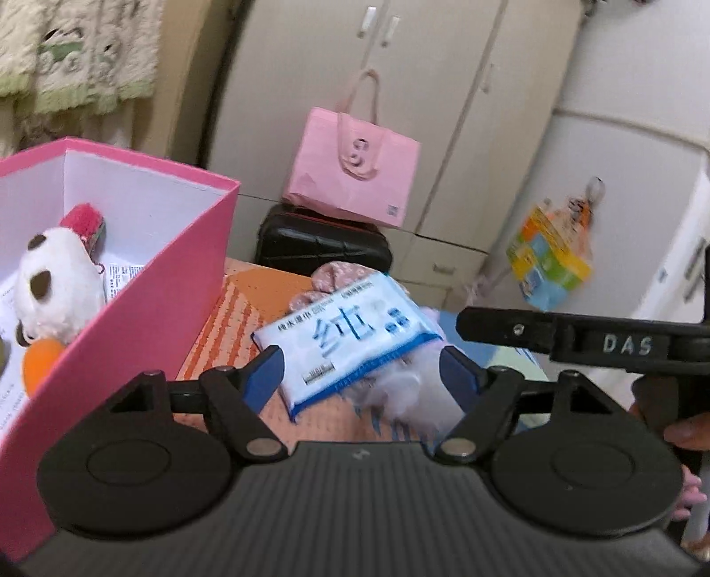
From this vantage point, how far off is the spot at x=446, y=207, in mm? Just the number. 1079
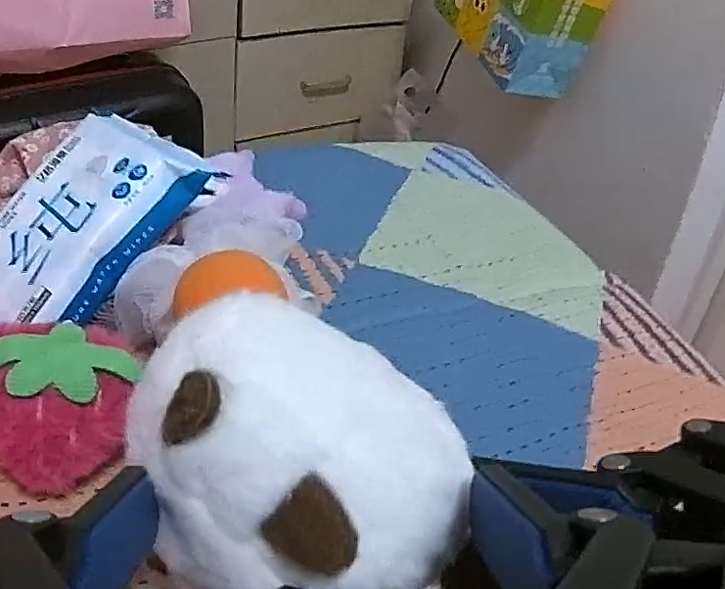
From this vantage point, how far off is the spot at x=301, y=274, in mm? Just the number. 343
